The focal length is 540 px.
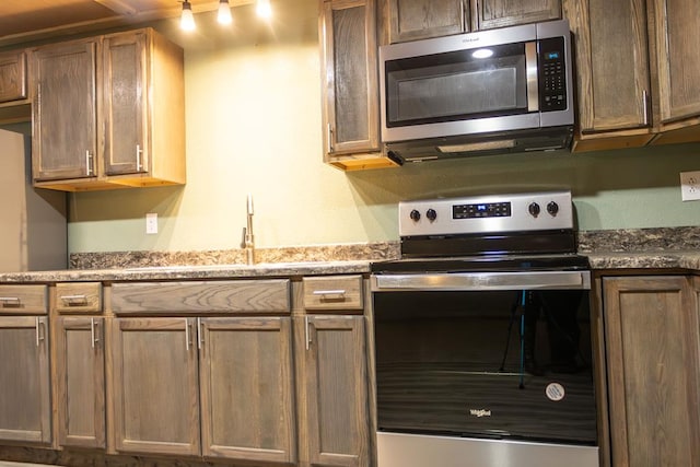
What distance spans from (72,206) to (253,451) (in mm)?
1891

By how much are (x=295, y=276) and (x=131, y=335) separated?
770 millimetres

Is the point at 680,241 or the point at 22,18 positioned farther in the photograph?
the point at 22,18

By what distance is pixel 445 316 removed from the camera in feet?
6.33

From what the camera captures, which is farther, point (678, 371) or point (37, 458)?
point (37, 458)

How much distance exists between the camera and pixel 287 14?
9.15 feet

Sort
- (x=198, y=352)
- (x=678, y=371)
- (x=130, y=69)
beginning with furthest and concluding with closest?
(x=130, y=69) > (x=198, y=352) > (x=678, y=371)

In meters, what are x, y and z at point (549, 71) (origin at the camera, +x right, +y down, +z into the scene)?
(0.77, -0.62, 2.06)

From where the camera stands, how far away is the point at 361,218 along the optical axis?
2.68 metres

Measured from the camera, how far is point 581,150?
236 cm

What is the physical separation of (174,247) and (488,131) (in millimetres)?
1787

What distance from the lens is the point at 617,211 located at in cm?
235

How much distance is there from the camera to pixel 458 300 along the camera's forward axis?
191 centimetres

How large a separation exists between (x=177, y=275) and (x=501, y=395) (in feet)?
4.42

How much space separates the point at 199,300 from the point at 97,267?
119cm

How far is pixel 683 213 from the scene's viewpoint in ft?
7.52

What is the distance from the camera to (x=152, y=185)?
2.96m

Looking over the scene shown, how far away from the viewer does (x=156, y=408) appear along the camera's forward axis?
2.24 m

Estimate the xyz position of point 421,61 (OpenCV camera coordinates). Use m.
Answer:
(0.30, -0.71, 2.22)

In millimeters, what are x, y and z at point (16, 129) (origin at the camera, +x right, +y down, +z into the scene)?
(-2019, -630, 3252)

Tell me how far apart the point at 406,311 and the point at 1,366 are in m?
1.86

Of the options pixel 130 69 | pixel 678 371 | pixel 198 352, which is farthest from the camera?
pixel 130 69

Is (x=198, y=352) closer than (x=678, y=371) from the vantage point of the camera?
No
